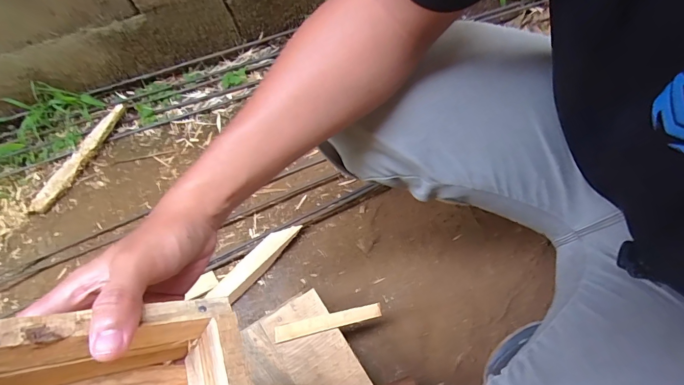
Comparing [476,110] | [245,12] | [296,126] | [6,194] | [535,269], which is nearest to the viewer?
[296,126]

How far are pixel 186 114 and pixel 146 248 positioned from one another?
66.4 cm

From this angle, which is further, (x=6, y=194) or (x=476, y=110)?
(x=6, y=194)

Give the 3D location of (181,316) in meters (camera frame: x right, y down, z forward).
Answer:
(-0.103, 0.079, 0.231)

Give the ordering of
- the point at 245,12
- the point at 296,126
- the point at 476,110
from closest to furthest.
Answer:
the point at 296,126, the point at 476,110, the point at 245,12

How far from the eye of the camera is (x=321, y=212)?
69.2cm

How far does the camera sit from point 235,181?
29.1 cm

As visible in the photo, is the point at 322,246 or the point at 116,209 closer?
the point at 322,246

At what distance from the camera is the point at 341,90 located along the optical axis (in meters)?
0.301

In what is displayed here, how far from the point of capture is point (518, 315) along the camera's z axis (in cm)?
59.4

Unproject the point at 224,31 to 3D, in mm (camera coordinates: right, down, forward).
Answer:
(-252, -347, 775)

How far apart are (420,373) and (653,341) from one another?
368 mm

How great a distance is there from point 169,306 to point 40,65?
2.521 feet

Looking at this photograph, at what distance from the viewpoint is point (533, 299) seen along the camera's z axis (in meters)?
0.597

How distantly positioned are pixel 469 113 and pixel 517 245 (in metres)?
0.354

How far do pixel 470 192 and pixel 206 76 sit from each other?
0.690 metres

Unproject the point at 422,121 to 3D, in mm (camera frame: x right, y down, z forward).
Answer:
(81, -71, 364)

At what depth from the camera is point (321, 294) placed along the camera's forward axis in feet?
2.033

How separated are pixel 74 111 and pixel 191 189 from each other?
74.4 cm

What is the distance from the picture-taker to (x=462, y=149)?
378 mm

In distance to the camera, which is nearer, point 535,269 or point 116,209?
point 535,269

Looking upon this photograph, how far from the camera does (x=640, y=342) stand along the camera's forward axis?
285 millimetres

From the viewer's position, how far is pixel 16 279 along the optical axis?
0.745m
